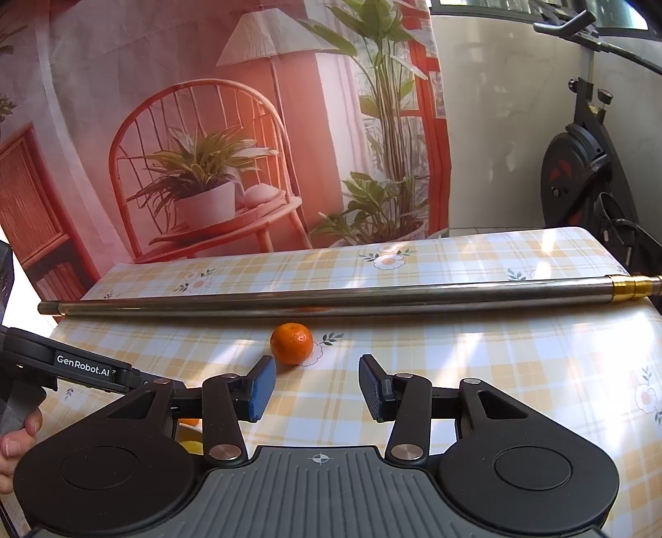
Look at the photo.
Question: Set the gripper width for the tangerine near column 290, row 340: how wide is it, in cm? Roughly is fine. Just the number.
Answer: 4

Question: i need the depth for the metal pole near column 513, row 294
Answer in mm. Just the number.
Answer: 248

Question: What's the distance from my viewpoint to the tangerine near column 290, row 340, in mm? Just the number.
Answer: 261

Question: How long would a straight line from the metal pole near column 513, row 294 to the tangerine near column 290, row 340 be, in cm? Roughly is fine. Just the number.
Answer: 21

